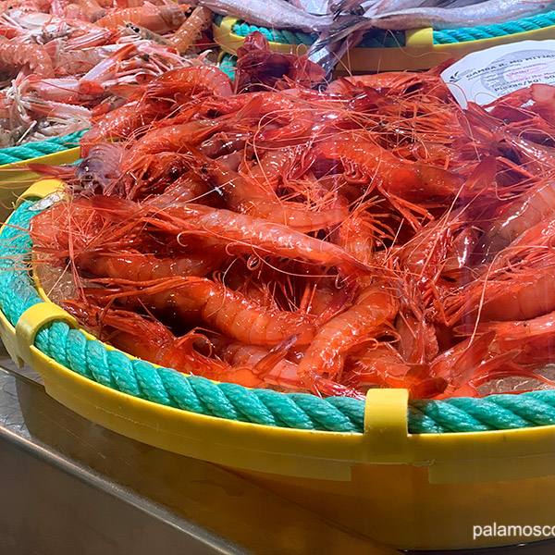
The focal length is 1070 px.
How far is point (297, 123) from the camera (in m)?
0.589
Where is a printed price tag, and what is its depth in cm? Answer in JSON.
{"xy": [525, 71], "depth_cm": 63.6}
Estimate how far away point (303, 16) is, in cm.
80.8
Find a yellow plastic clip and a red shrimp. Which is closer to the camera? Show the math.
Yellow plastic clip: pixel (387, 425), depth ≈ 40.7 cm
Red shrimp: pixel (240, 234), depth ≈ 50.9 cm
Depths: 40.7 < 50.9
Closer to the camera: yellow plastic clip
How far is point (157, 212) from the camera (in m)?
0.520
